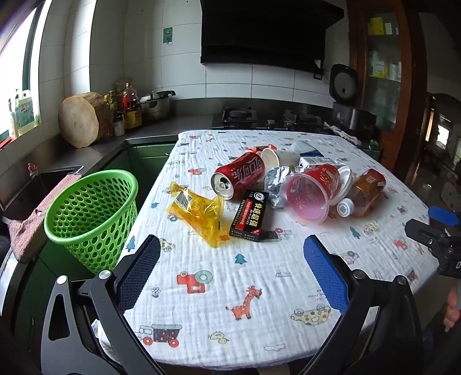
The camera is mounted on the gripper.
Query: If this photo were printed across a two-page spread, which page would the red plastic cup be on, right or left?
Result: right
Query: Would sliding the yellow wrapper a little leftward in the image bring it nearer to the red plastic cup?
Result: no
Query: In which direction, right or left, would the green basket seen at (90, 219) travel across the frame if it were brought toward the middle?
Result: right
